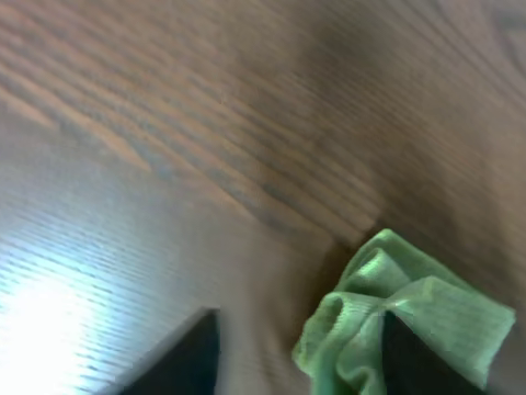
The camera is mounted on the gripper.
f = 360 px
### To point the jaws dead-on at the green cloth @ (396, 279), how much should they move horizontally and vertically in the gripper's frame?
right by 0.076 m, then down by 0.095 m

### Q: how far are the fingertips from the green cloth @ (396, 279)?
0.183 m

